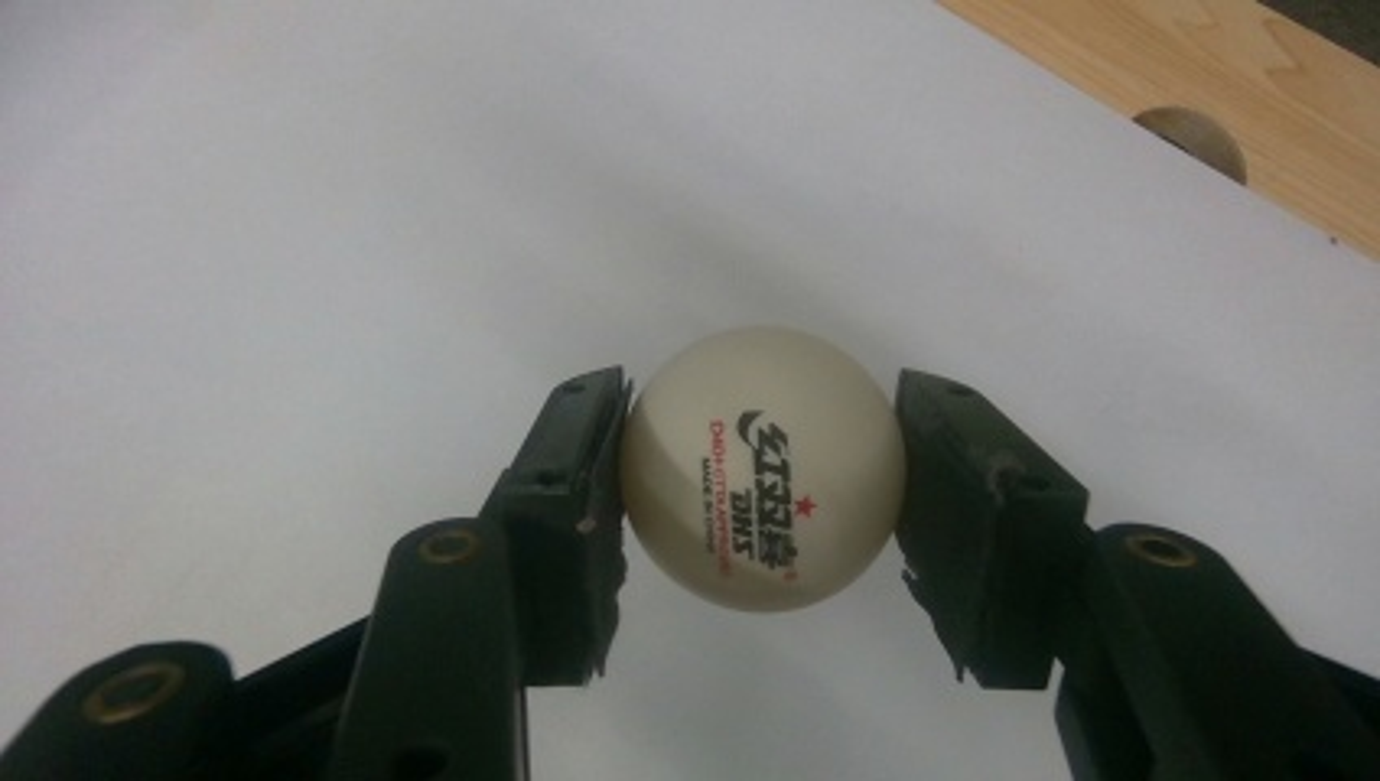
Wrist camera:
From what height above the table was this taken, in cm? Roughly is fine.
21 cm
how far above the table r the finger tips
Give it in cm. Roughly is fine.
10 cm
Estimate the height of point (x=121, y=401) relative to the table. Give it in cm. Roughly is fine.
0 cm
